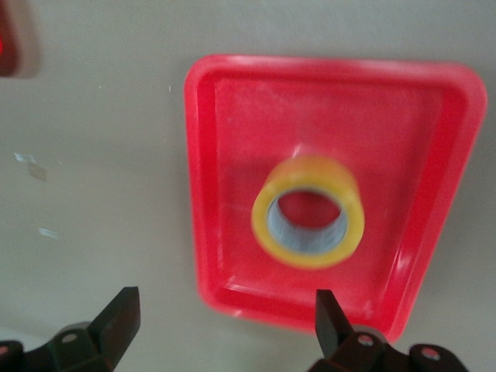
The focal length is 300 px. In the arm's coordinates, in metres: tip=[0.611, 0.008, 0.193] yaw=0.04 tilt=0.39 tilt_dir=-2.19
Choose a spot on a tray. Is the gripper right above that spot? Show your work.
Tray: pixel (202, 155)
Where the gripper would land: (274, 188)
Error right in the picture ~ -0.083 m
Error up in the picture ~ 0.019 m
Picture right, in the arm's axes = (cos(yaw), sin(yaw)) = (cos(0.04), sin(0.04)) = (0.999, 0.040)
Picture up, in the arm's axes = (-sin(yaw), cos(yaw)) = (-0.040, 0.999)
Move = error right * picture right + error up * picture up = -0.083 * (0.999, 0.040) + 0.019 * (-0.040, 0.999) = (-0.084, 0.016) m
Goal = tip + move = (0.611, 0.008) + (-0.084, 0.016) = (0.527, 0.024) m
Distance to move = sqrt((-0.084)**2 + 0.016**2) = 0.086 m
Lined up (within 0.02 m)? 0.086 >= 0.02, so no
